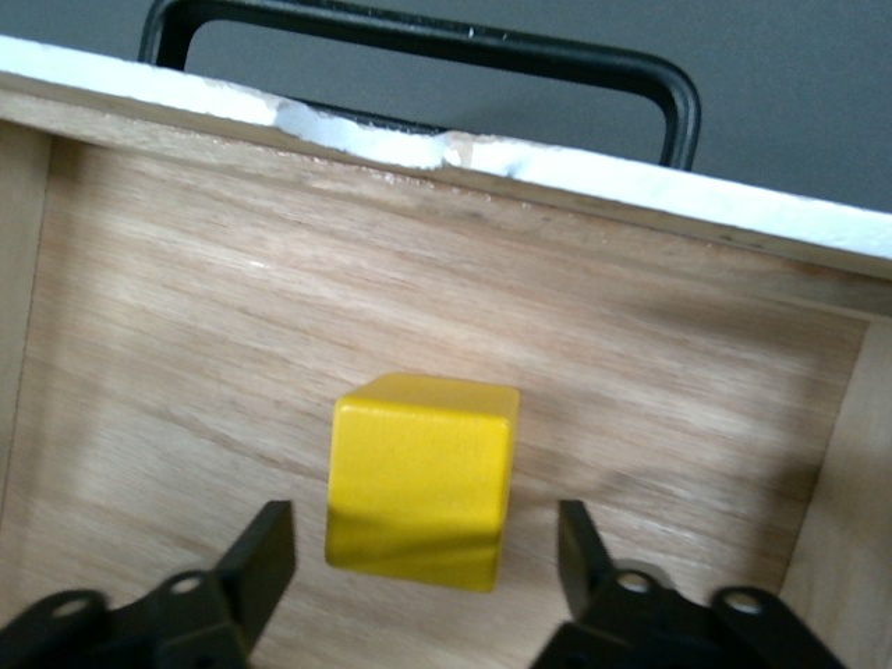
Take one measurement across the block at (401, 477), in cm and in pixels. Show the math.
Actual size ≈ 4.8 cm
Edge pixels: (329, 469), (509, 490)
Size in the image = √((509 - 329)² + (490 - 469)²) = 181 px
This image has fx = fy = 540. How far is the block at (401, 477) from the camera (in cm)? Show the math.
Distance = focal length · actual size / size in the image = 540 · 4.8 / 181 = 14.3 cm
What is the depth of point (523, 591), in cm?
19.6
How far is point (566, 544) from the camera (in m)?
0.139
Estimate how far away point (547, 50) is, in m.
0.144
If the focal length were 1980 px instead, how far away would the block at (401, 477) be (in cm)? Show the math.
Distance = focal length · actual size / size in the image = 1980 · 4.8 / 181 = 52.5 cm
